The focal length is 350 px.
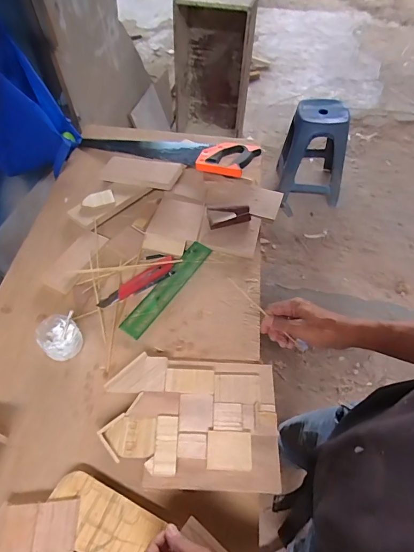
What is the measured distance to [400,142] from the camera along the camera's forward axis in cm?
235.2

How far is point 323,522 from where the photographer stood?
0.383 m

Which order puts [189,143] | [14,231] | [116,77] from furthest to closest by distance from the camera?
1. [116,77]
2. [14,231]
3. [189,143]

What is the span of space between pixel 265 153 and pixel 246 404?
2.014m

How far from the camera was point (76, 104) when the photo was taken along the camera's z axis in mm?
1398

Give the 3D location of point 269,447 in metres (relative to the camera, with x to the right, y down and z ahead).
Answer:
(0.096, 0.264, 0.541)

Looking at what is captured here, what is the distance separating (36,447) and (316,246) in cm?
160.4

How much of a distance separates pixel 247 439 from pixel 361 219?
1.704 meters

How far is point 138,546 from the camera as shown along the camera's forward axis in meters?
0.465

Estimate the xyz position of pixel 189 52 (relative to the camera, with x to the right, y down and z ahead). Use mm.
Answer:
(-100, -1287, 2033)

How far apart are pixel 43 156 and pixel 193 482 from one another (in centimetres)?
87.0

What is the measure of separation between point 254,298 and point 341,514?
16.61 inches

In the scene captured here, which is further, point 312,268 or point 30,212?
point 312,268

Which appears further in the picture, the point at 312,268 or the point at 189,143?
the point at 312,268

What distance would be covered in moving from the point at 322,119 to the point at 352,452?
164.9cm

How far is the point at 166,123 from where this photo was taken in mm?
2032

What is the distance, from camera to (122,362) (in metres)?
0.627

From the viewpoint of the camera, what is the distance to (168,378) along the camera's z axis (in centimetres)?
58.7

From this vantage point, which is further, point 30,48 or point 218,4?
point 218,4

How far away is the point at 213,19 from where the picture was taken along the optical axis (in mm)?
1787

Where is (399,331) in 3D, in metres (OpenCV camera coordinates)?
(0.247, 0.071, 0.452)

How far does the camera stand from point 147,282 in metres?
0.693

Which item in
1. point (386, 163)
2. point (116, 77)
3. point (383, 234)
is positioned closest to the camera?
point (116, 77)
